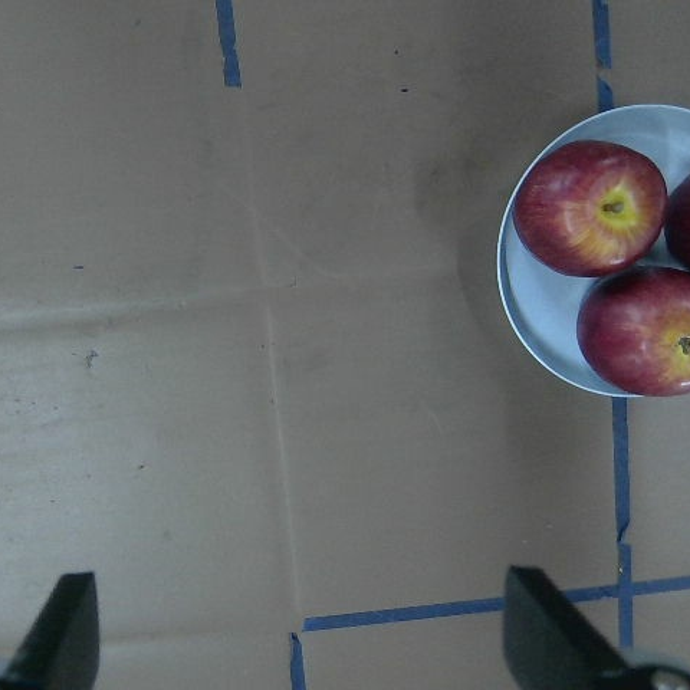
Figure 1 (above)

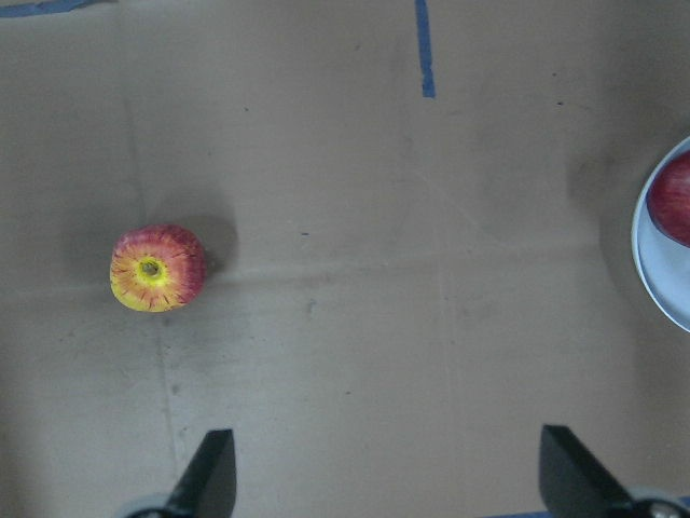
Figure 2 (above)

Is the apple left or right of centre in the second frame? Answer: left
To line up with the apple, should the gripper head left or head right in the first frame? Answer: right
